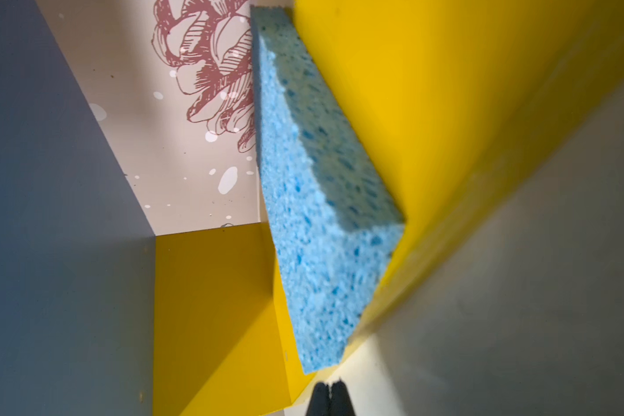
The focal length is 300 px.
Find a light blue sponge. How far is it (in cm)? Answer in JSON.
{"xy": [336, 218], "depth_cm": 5.6}
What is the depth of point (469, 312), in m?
0.06
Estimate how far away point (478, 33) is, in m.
0.04
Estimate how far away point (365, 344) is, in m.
0.12
